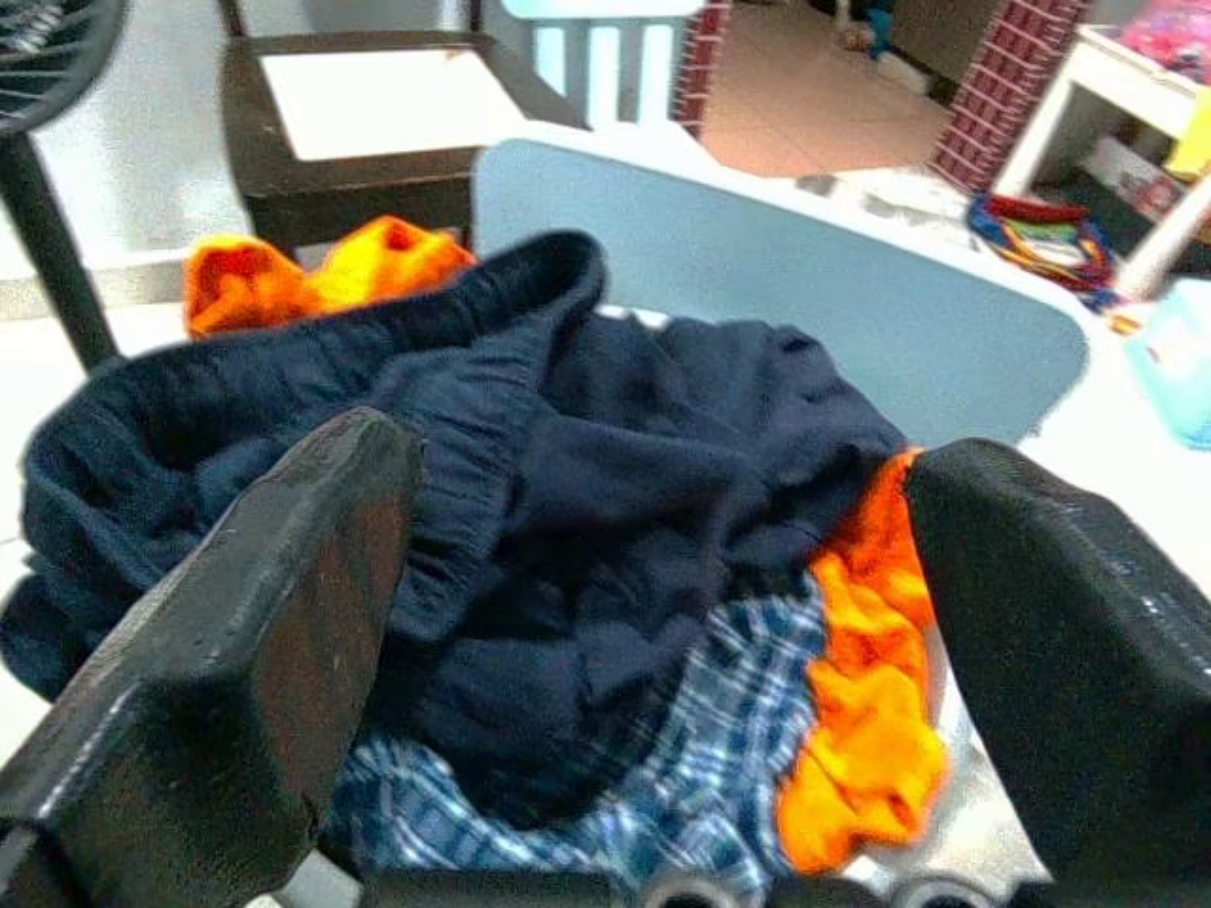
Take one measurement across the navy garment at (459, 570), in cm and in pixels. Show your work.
Real size: about 19.0 cm
Edges: (380, 307), (519, 771)
Apparent size = sqrt((519 - 380)^2 + (771 - 307)^2) = 484 px
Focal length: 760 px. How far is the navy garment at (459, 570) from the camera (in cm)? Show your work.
Depth = focal length * real size / apparent size = 760 * 19.0 / 484 = 29.8 cm
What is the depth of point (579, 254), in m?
0.357
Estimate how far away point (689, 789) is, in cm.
25.5
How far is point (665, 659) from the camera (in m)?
0.286
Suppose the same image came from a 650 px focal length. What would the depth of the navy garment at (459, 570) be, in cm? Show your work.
Depth = focal length * real size / apparent size = 650 * 19.0 / 484 = 25.5 cm
